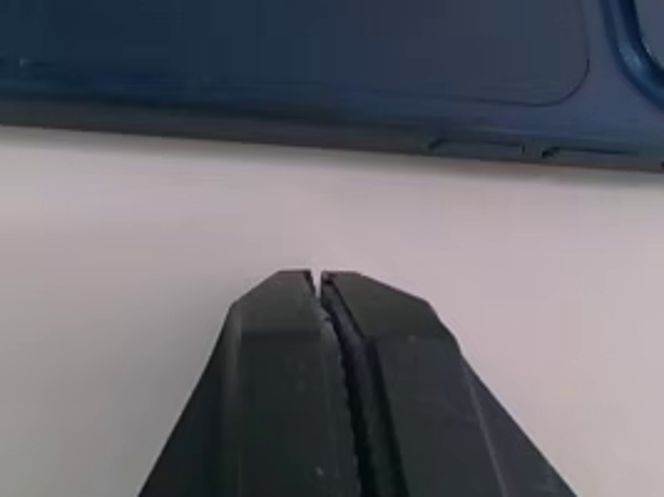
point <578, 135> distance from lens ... 0.123 meters
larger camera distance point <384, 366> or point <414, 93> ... Point <414, 93>
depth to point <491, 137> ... 0.120 meters
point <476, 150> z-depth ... 0.122 meters
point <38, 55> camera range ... 0.103 meters
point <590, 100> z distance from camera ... 0.124 meters
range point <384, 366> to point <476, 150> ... 0.056 meters
